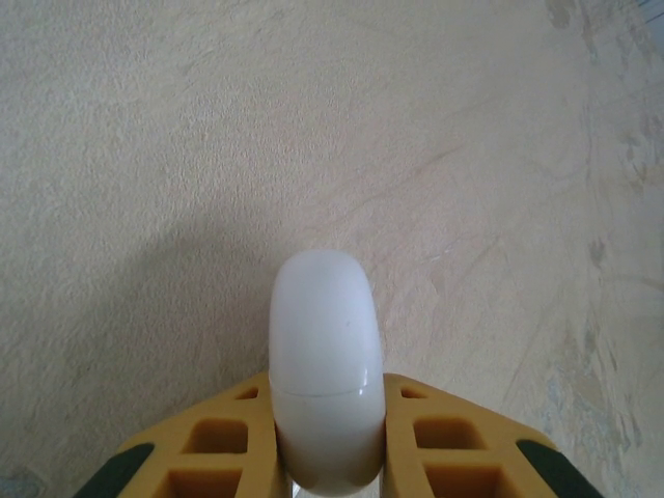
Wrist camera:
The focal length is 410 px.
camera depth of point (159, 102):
101 millimetres
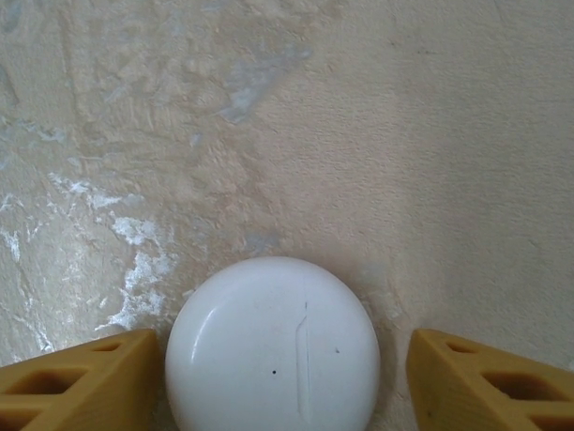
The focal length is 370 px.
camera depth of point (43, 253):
100 millimetres
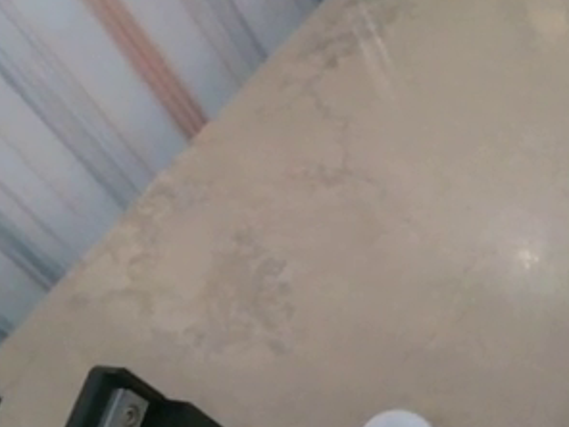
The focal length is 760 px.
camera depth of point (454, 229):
532 millimetres
